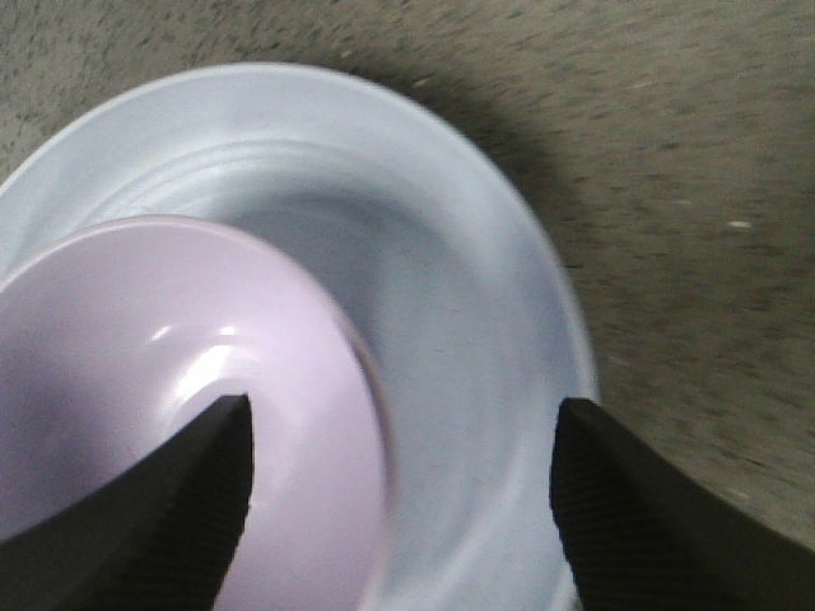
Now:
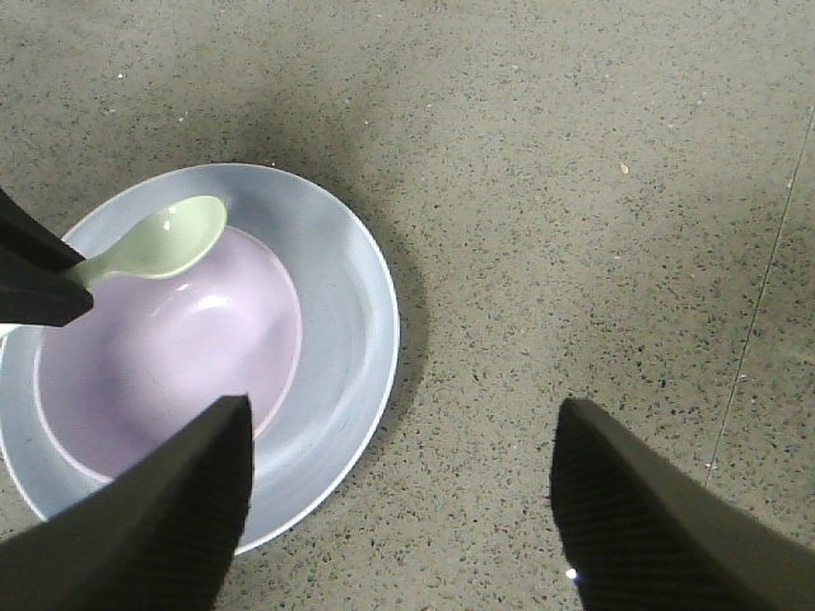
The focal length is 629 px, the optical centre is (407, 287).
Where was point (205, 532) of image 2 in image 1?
on the gripper
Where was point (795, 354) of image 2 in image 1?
out of view
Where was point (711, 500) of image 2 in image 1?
on the gripper
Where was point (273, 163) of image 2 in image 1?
[343, 53]
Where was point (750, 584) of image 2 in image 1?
on the gripper
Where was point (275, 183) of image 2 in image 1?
[345, 107]
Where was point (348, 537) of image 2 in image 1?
out of view
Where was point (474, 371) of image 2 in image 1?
hidden
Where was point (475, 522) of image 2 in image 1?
out of view
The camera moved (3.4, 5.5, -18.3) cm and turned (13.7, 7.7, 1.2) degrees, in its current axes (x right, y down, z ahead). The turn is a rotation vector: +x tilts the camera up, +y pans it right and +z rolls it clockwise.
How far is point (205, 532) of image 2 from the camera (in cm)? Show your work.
Match in image 1: it moves with the camera, so can't triangulate
Estimated depth ~ 9.3 cm
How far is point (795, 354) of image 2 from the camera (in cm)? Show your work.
Match in image 1: out of view, so can't triangulate
Estimated depth ~ 33.0 cm
